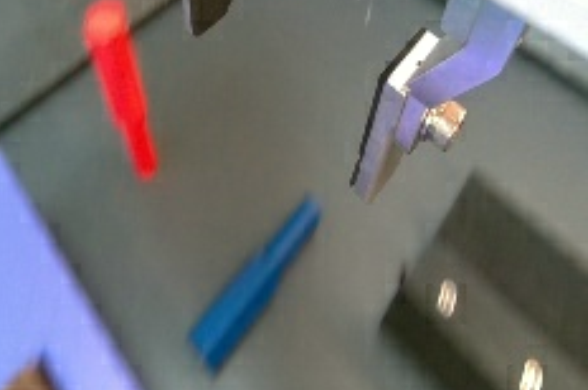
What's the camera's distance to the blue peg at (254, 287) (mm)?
227 millimeters
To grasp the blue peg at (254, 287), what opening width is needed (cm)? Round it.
2 centimeters
